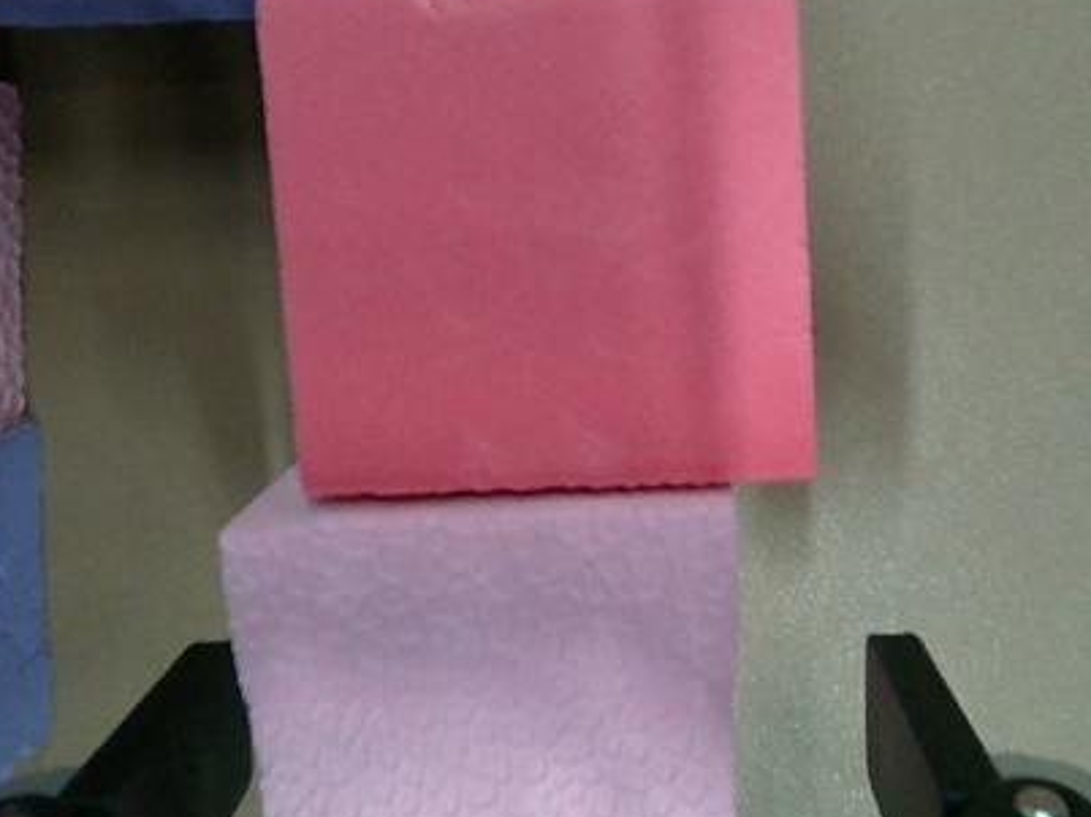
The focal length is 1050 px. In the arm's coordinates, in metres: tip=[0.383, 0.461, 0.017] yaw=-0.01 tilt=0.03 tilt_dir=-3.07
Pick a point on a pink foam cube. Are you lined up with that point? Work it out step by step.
Pink foam cube: pixel (541, 172)
Spot straight below the gripper: (558, 655)
Error right in the picture ~ 0.003 m
Error up in the picture ~ 0.076 m
Picture right, in the arm's axes = (cos(yaw), sin(yaw)) = (cos(-0.01), sin(-0.01)) = (1.000, -0.010)
Picture up, in the arm's axes = (-sin(yaw), cos(yaw)) = (0.010, 1.000)
Move = error right * picture right + error up * picture up = 0.003 * (1.000, -0.010) + 0.076 * (0.010, 1.000) = (0.004, 0.076) m
Goal = tip + move = (0.383, 0.461) + (0.004, 0.076) = (0.387, 0.537) m
Length of the move = sqrt(0.004**2 + 0.076**2) = 0.076 m
Lined up (within 0.02 m)? 0.076 >= 0.02, so no
